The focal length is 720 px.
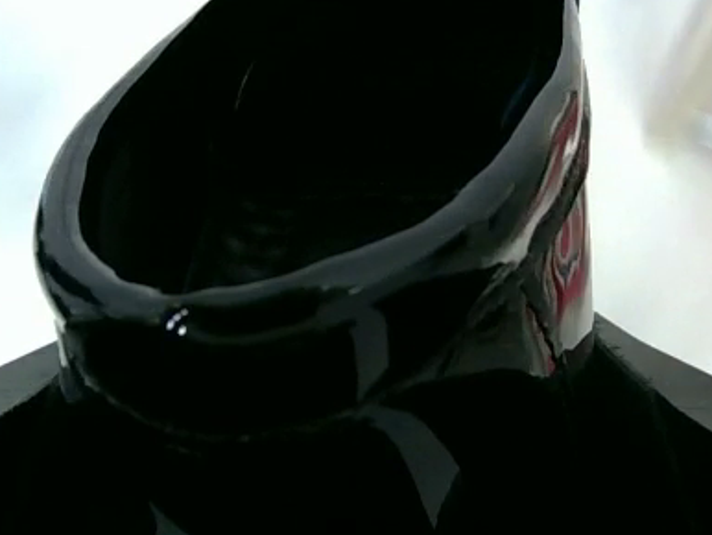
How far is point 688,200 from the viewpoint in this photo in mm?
391

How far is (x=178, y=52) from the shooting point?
0.433ft

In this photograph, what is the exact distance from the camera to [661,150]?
0.401 metres

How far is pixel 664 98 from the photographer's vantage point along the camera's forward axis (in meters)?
0.375

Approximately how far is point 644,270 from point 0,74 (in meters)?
0.397

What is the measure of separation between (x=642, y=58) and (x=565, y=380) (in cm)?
35.8

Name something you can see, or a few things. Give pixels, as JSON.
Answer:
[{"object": "black shoe", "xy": [321, 309]}]

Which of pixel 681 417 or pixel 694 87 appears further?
pixel 694 87

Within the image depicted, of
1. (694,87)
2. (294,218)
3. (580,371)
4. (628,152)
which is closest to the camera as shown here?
(580,371)

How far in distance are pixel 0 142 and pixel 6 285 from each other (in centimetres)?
9.0

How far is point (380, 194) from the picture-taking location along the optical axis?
15.8cm

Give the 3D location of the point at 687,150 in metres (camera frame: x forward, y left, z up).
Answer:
(0.400, -0.188, 0.067)

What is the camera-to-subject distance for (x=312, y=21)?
0.496 feet

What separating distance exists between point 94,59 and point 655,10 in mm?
350

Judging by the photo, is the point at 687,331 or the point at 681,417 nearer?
the point at 681,417

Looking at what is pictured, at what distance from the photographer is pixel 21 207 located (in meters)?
0.404

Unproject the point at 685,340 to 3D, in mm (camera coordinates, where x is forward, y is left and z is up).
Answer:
(367, -168, -37)

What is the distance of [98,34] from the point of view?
1.449ft
